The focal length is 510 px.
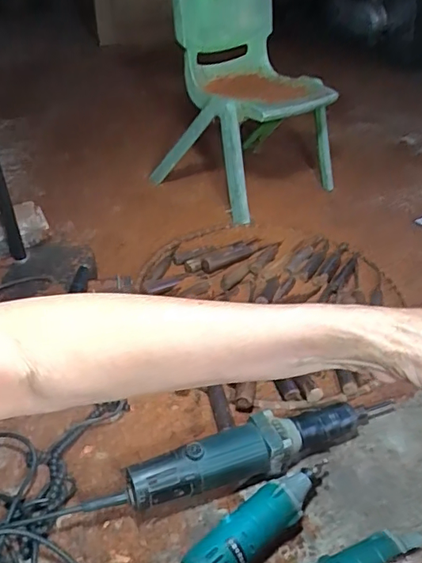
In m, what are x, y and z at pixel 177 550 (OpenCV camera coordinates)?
(-0.039, 0.317, 0.604)

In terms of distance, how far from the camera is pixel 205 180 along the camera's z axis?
1.401 m

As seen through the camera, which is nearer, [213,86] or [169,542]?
[169,542]

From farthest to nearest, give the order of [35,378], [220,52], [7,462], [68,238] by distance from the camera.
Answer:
[220,52], [68,238], [7,462], [35,378]

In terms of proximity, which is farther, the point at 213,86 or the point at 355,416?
the point at 213,86

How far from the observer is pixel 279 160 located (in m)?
1.585

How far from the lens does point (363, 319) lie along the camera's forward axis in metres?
0.302

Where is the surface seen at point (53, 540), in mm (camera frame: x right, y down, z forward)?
(-189, 311, 612)

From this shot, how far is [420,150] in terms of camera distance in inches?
61.69

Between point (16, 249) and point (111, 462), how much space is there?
497 mm

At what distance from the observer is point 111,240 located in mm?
1215

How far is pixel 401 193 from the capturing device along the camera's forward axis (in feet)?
4.509

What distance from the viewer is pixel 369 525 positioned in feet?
2.116

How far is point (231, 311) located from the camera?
320 mm

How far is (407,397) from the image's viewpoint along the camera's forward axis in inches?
31.47

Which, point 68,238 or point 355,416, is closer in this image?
point 355,416

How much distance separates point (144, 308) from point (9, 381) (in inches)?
3.50

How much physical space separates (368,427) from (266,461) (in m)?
0.194

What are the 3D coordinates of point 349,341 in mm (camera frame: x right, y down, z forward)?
(82, 36, 305)

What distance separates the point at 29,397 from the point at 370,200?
3.922ft

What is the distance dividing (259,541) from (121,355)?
38.8 cm

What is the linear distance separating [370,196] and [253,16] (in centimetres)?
53.7

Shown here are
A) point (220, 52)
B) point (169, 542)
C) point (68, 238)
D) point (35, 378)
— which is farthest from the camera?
point (220, 52)
